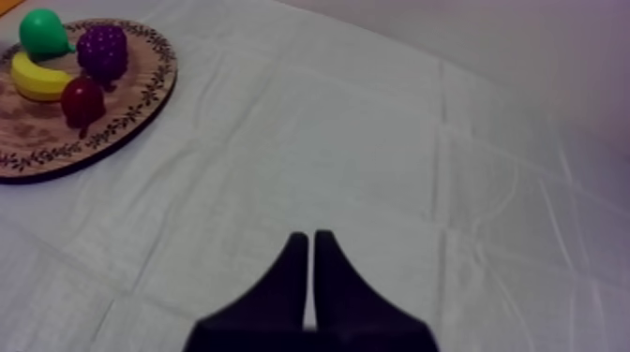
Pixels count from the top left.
Which is at a greater distance from the camera, point column 454, row 273 or point column 99, row 319? Answer: Point column 454, row 273 is farther.
the depth at point column 432, row 195? Answer in m. Answer: 0.376 metres.
From this vantage point, how far off is point column 193, row 113? Answer in m. Answer: Roughly 0.375 metres from the viewpoint.
How far does point column 38, row 129 lie from the point of view of this shot? Answer in m. Answer: It's about 0.305 metres away.
From where the camera sits, does point column 556, row 88 lie nearer than point column 431, row 220? Answer: No.
